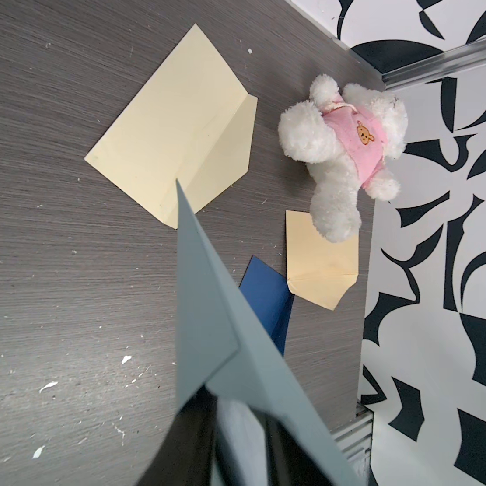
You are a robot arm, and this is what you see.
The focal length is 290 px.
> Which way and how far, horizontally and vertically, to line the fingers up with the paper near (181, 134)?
To point right at the paper near (181, 134), I need to shift 6.9 cm to the left and 0.6 cm up.
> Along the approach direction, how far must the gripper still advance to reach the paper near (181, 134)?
To be level with the paper near (181, 134), the gripper must still advance 30.9 cm.
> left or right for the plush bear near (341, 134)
Aligning the TCP with the plush bear requires a shift to the right.
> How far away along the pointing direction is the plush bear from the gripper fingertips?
The forward distance from the fingertips along the gripper's pointing direction to the plush bear is 39.3 cm.
